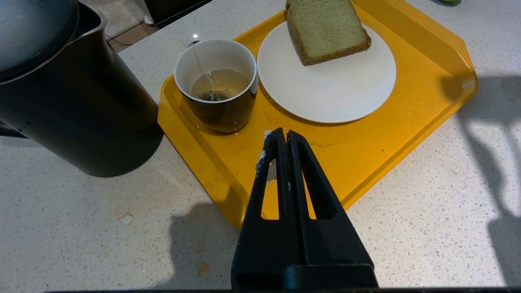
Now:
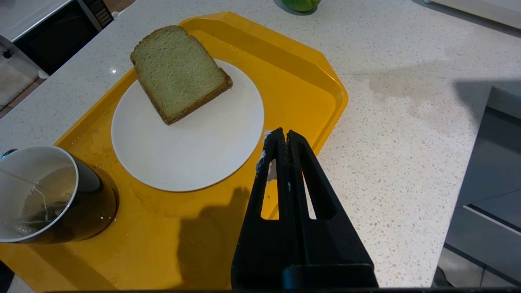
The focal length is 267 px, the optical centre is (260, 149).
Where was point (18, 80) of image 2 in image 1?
[126, 20]
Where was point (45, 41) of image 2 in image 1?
out of view
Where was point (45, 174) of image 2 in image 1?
[216, 68]
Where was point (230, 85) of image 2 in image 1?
[368, 47]
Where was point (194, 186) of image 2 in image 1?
[318, 121]
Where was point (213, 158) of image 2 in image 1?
[339, 104]
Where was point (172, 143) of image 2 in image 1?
[304, 82]
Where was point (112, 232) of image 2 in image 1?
[240, 137]
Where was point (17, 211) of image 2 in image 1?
[191, 88]
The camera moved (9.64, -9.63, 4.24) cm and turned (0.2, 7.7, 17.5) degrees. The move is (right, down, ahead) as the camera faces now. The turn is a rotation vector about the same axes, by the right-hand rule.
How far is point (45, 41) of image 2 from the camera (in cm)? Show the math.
Same point in image 1: out of view, so can't triangulate
Depth by eye ≈ 123.5 cm
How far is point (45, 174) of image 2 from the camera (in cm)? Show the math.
Same point in image 1: (216, 68)
Lens distortion: small
Corrected for the turn = (216, 68) rotated by (-0.2, -7.7, -17.5) degrees = (155, 89)
Parallax in x = 155 - 45 = 110 px
Pixels from centre = 155 - 260 = -105 px
Depth = (focal length × move right - pixels from centre × move ahead) / parallax = (267 × 9.64 - (-105) × 4.24) / 110 = (2573.88 - (-445.2)) / 110 = 3019.08 / 110 = 27.4 cm
